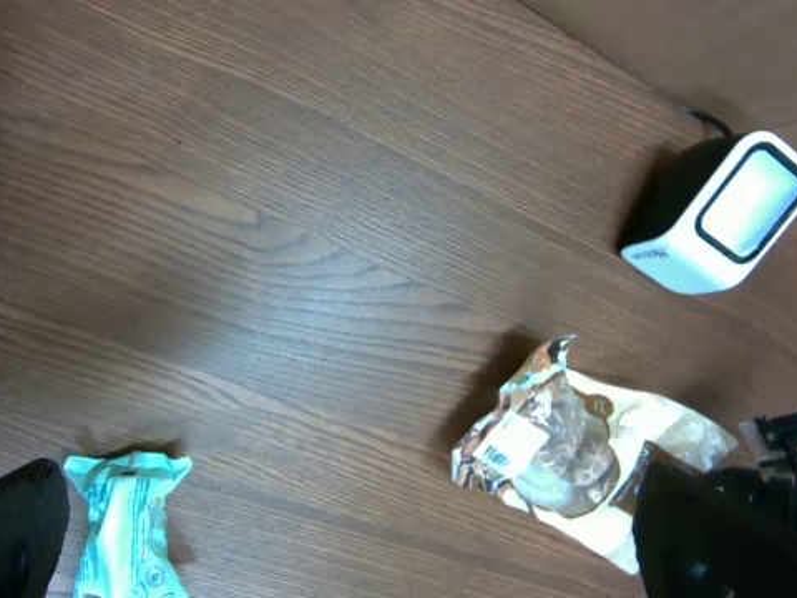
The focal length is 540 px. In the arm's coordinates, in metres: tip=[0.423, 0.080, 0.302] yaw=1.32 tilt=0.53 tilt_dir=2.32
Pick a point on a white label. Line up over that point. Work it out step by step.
White label: pixel (515, 441)
Where the gripper would land: (212, 339)
Error right in the picture ≈ 0.218 m
Error up in the picture ≈ -0.074 m
Picture right, in the arm's axes = (cos(yaw), sin(yaw)) = (cos(1.32), sin(1.32)) = (0.248, 0.969)
Picture up, in the arm's axes = (-sin(yaw), cos(yaw)) = (-0.969, 0.248)
Move = error right × picture right + error up × picture up = 0.218 × (0.248, 0.969) + (-0.074) × (-0.969, 0.248) = (0.126, 0.193) m
Target = tip + move = (0.423, 0.080) + (0.126, 0.193) = (0.549, 0.273) m
Distance to move = √(0.126² + 0.193²) = 0.230 m
Lined up to begin with (within 0.02 m)? 0.230 ≥ 0.02, so no
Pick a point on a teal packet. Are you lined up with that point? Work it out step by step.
Teal packet: pixel (125, 484)
Where the gripper would land: (212, 339)
Error right in the picture ≈ -0.056 m
Error up in the picture ≈ -0.088 m
Picture right, in the arm's axes = (cos(yaw), sin(yaw)) = (cos(1.32), sin(1.32)) = (0.248, 0.969)
Picture up, in the arm's axes = (-sin(yaw), cos(yaw)) = (-0.969, 0.248)
Move = error right × picture right + error up × picture up = -0.056 × (0.248, 0.969) + (-0.088) × (-0.969, 0.248) = (0.071, -0.076) m
Target = tip + move = (0.423, 0.080) + (0.071, -0.076) = (0.494, 0.004) m
Distance to move = √(0.071² + (-0.076)²) = 0.104 m
Lined up (within 0.02 m)? 0.104 ≥ 0.02, so no
